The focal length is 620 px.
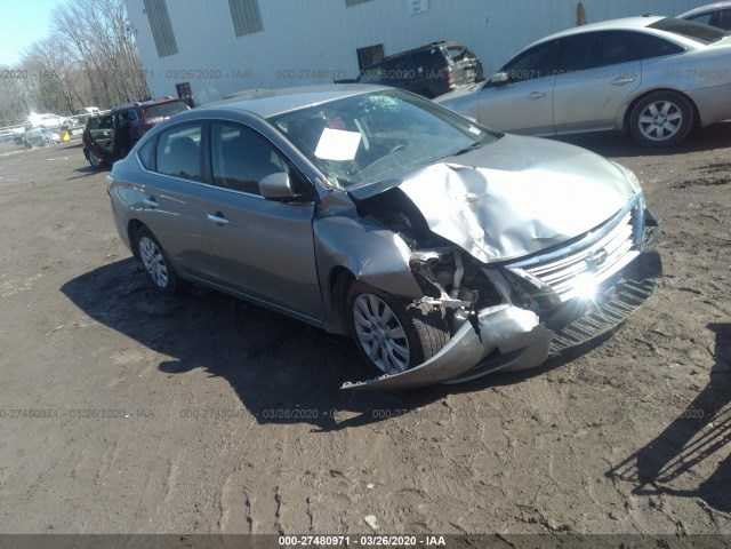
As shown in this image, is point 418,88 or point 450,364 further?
point 418,88

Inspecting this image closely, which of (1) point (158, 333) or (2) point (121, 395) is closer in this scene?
(2) point (121, 395)

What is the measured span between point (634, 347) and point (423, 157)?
183 cm

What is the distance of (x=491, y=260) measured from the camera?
3.31m

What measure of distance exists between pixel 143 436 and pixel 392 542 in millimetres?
1920

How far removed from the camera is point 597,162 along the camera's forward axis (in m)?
4.19

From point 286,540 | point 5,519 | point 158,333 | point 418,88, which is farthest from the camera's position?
point 418,88

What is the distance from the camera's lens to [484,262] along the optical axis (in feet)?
10.8

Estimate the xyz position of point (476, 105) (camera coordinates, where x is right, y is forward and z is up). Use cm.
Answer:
(166, 929, 251)

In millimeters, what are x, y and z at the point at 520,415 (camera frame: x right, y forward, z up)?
(828, 3342, -755)

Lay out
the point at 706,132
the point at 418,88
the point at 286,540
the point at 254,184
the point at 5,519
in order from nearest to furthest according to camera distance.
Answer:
the point at 286,540 → the point at 5,519 → the point at 254,184 → the point at 706,132 → the point at 418,88

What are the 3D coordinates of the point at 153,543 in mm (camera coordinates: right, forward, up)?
(-1017, 2998, -1292)

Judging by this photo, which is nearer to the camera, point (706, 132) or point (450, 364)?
point (450, 364)

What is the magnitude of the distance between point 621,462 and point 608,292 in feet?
3.69

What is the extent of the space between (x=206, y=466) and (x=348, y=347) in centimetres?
135

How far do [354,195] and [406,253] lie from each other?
57 centimetres

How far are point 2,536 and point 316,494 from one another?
5.55 feet

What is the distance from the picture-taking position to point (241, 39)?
1048 inches

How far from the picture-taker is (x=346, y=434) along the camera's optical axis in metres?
3.49

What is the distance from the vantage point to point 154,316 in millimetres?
5785

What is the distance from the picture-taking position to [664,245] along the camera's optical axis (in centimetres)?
507

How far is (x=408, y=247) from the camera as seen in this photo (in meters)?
3.45

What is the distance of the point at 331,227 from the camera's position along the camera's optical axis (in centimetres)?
377
